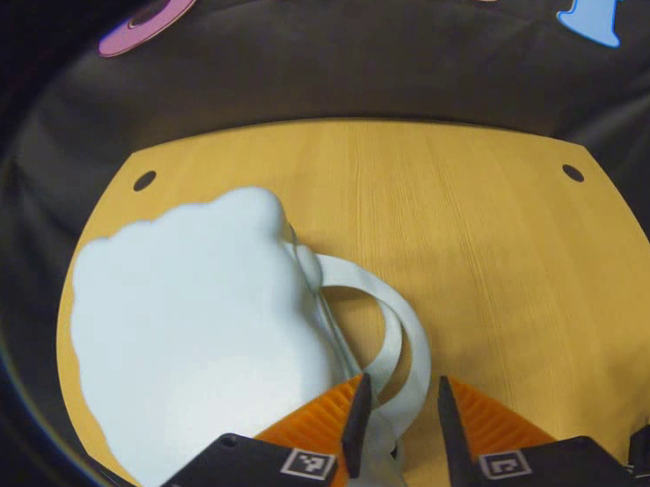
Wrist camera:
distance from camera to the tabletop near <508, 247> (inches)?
12.1

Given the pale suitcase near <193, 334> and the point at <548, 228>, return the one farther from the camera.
point at <548, 228>

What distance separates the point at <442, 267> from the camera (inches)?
11.9

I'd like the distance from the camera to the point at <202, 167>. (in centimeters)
47.6

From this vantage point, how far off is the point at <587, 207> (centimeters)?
33.7

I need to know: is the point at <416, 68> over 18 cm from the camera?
yes

